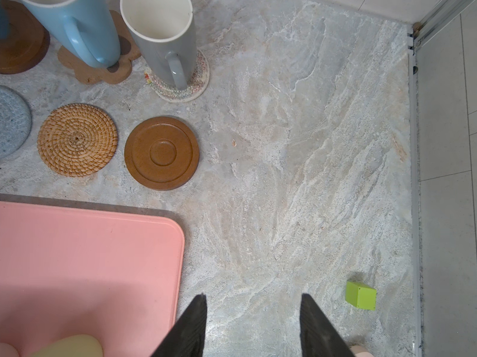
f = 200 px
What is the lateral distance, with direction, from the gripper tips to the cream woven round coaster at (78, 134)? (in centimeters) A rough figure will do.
left by 25 cm
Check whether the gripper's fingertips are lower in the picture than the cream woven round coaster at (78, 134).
yes
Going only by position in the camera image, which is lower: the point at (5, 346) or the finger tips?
the point at (5, 346)
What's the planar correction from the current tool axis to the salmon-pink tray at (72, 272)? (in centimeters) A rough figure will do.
left by 24 cm and down by 13 cm
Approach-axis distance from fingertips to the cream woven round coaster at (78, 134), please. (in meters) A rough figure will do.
0.25 m
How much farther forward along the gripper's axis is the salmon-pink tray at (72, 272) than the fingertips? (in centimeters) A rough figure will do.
14 cm
